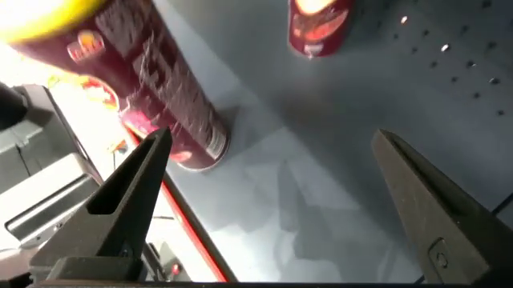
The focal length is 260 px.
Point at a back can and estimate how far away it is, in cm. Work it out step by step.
Location: (321, 29)
Opposite edges: (288, 28), (346, 28)
Size in pixels = 346 - 288 = 58 px
Actual size ≈ 6.3 cm
Depth = focal length · actual size / size in pixels = 260 · 6.3 / 58 = 28.2 cm
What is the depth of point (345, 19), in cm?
26.6
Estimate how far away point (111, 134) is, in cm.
35.8
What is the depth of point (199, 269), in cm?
28.9
